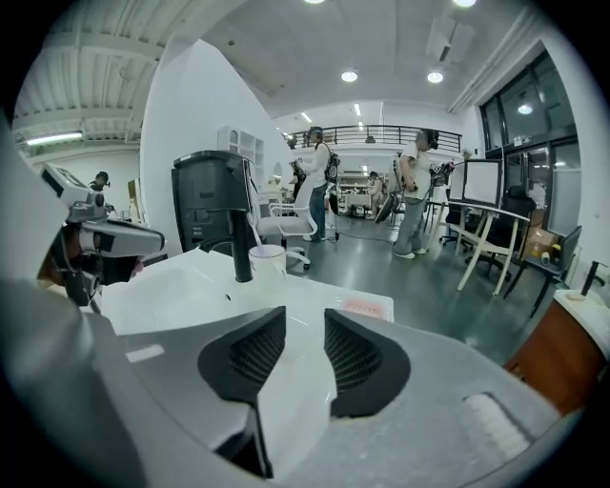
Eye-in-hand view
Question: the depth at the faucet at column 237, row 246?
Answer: 315mm

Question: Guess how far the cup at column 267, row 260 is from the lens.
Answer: 264mm

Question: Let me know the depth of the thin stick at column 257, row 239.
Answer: 315mm

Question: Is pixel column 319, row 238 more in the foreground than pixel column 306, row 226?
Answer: No

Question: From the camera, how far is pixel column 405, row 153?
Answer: 1137mm

